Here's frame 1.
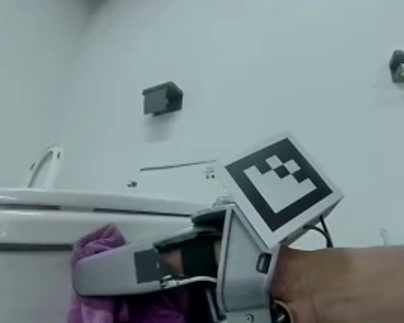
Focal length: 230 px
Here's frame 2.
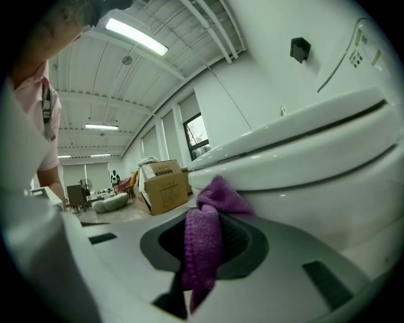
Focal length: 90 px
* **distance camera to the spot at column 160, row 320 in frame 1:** 5.2 inches
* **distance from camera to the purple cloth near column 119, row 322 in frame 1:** 5.1 inches
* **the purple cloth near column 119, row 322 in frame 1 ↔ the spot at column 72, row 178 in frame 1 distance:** 62.5 inches
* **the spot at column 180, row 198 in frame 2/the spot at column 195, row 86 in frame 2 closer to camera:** the spot at column 180, row 198 in frame 2
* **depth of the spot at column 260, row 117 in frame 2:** 55.4 inches
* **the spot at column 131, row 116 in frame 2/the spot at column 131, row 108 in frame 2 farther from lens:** the spot at column 131, row 116 in frame 2
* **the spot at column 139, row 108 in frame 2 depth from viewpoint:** 99.8 inches
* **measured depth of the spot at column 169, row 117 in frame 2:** 116.5 inches
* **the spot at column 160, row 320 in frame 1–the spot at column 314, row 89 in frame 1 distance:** 39.3 inches
